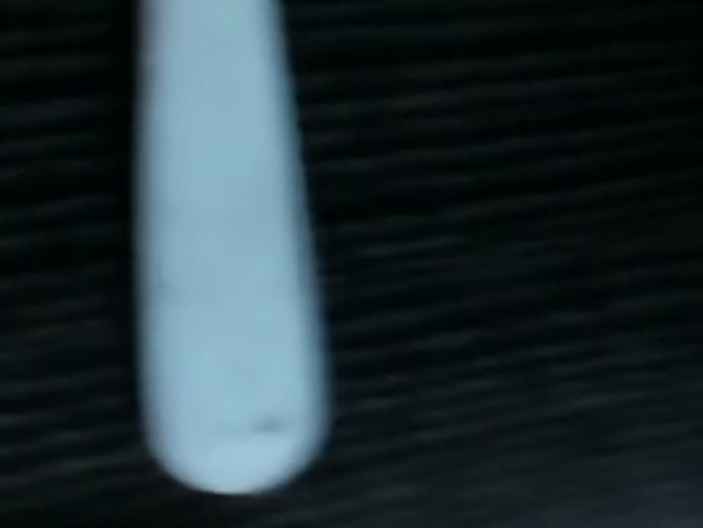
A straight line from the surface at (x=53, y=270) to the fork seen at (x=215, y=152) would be 2.7 cm long.
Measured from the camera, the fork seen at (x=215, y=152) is 22.0 cm away.
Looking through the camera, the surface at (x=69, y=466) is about 21.6 cm away.
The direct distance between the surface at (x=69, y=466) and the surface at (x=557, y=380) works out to 7.6 cm.
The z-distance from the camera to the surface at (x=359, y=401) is 23.2 cm.
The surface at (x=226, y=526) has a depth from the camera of 22.5 cm.
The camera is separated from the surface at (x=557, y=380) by 24.4 cm.
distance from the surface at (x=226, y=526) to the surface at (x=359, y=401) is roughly 2.6 cm
